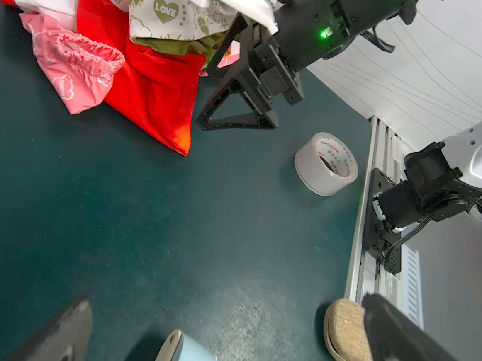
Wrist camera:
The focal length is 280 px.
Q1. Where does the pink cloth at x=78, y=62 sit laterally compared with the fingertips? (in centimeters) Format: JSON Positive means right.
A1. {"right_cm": -15.0}

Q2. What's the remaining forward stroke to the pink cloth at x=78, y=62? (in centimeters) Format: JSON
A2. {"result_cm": 23.5}

